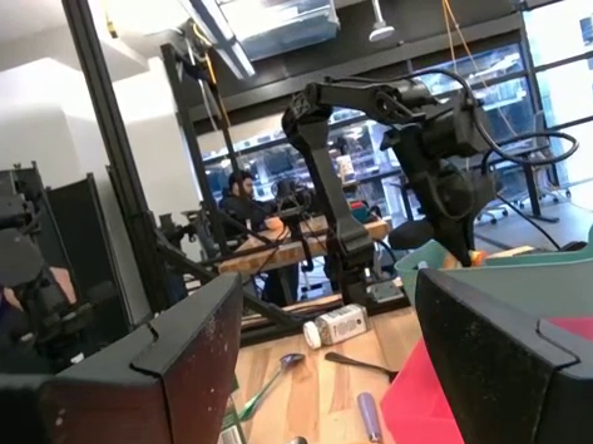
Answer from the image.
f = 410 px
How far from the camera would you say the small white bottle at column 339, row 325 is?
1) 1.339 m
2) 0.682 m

2

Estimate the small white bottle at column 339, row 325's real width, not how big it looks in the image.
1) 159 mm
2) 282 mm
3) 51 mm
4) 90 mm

3

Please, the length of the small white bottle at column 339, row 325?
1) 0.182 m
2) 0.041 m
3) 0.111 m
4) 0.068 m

3

